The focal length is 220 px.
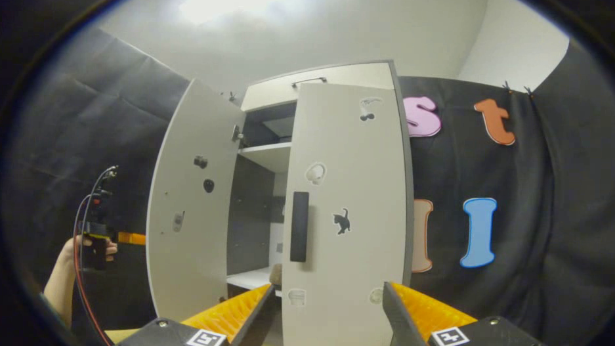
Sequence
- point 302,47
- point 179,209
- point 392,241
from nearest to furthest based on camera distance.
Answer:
point 392,241
point 179,209
point 302,47

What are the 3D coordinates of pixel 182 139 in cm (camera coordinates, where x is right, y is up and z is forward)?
(-31.3, 10.5, 45.7)

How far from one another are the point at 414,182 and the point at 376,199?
0.45 meters

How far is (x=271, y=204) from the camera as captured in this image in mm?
847

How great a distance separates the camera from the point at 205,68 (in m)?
1.79

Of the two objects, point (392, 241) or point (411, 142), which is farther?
point (411, 142)

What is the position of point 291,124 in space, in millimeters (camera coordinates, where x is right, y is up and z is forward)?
(-66, 217, 801)

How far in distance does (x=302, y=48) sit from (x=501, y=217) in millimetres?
2115

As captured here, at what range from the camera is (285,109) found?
0.69 meters

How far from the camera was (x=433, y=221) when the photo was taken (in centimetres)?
67.7

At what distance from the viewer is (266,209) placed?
2.654 feet

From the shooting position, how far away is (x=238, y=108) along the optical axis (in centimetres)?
66.5

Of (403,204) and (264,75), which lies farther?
(264,75)

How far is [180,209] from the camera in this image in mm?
432

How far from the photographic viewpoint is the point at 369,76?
57.7 cm

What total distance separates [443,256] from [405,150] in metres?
0.54

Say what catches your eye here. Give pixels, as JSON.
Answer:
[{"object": "shoe cabinet", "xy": [327, 221]}]

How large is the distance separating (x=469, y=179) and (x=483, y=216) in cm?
18.0
